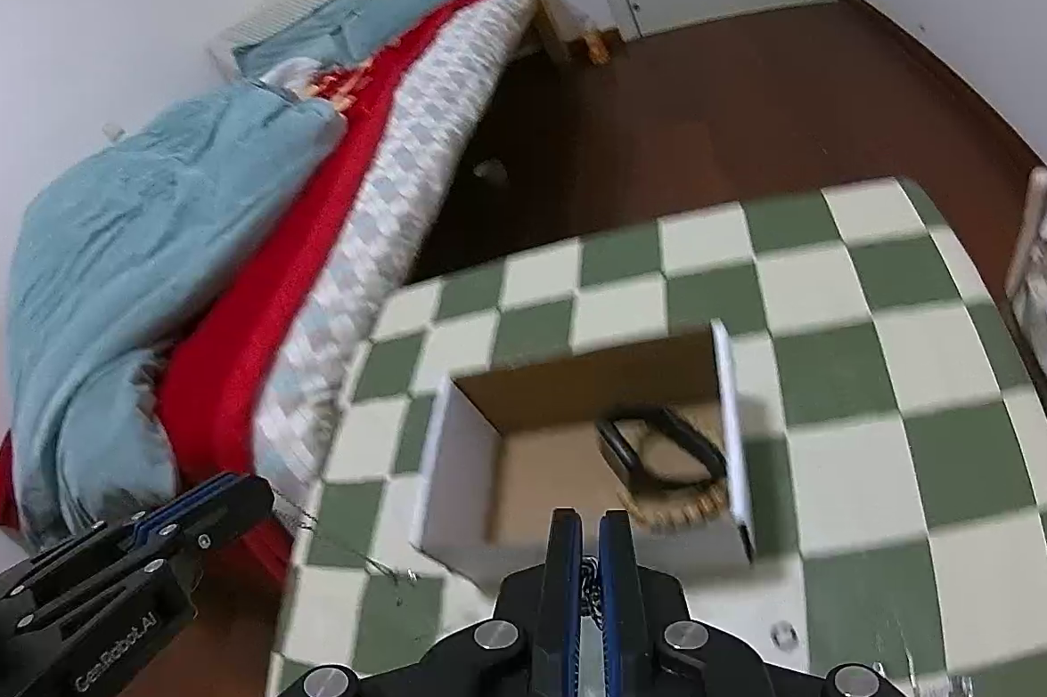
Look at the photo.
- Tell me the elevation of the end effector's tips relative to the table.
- around 18.7 cm
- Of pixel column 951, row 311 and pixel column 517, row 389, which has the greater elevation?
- pixel column 517, row 389
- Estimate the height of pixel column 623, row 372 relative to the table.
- around 4.5 cm
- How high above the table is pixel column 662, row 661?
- around 22.5 cm
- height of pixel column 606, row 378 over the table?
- around 4.2 cm
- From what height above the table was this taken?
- around 30.6 cm
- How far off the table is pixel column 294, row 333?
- around 2.7 cm
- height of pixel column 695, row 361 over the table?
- around 4.3 cm
